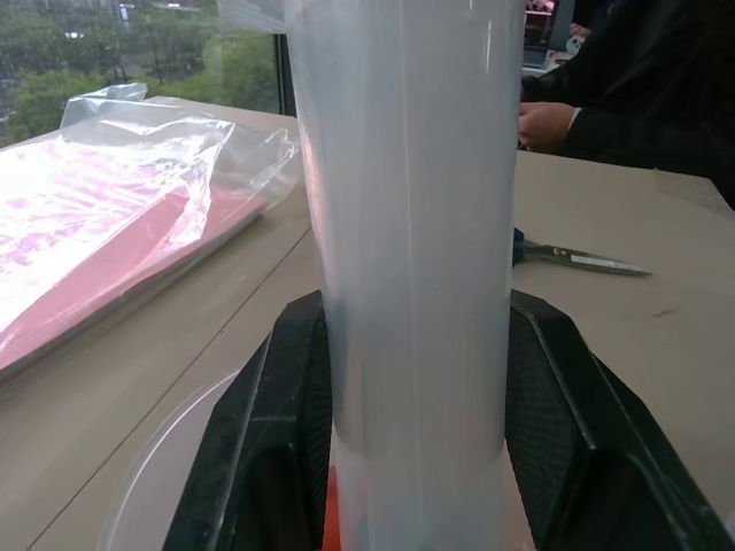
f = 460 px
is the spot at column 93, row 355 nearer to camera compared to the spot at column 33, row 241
Yes.
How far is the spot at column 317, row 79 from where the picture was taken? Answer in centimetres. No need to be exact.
7 centimeters.
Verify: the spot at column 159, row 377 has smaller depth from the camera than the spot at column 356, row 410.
No.
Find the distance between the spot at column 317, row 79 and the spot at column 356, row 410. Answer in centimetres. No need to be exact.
6 centimeters.
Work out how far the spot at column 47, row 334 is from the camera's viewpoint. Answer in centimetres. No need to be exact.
25 centimeters.
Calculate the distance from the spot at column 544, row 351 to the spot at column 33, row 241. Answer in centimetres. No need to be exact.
36 centimeters.
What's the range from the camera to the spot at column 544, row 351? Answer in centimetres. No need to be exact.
7 centimeters.
